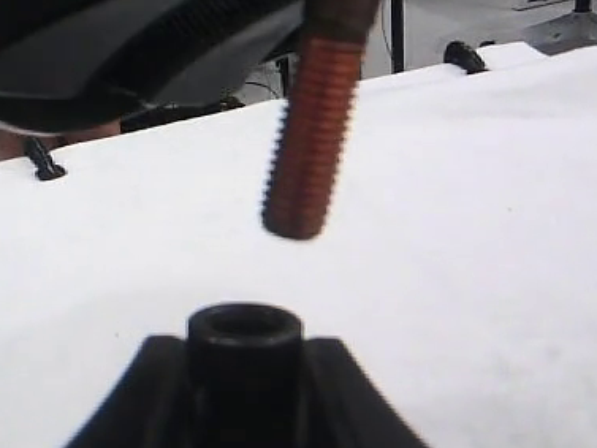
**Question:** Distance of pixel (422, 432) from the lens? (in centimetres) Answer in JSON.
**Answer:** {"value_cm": 35.0}

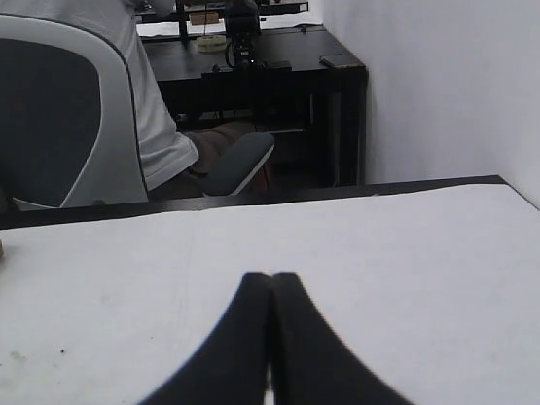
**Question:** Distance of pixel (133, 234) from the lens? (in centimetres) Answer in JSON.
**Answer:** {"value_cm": 55.7}

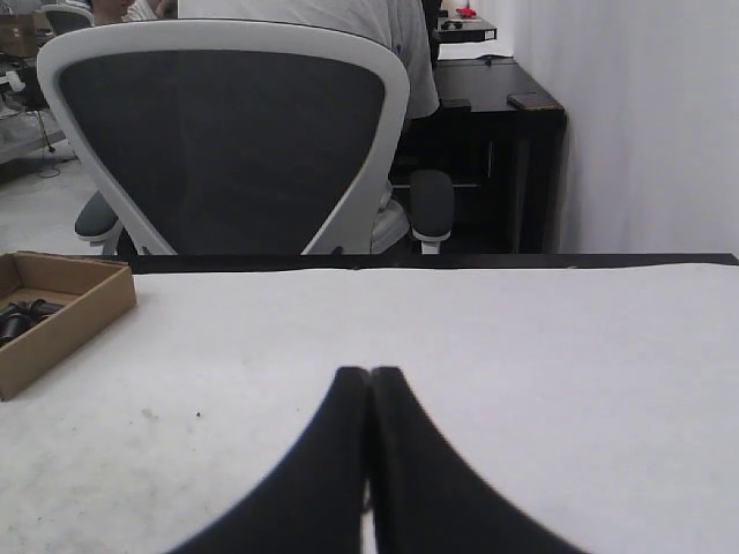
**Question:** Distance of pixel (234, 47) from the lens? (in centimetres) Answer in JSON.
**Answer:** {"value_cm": 71.0}

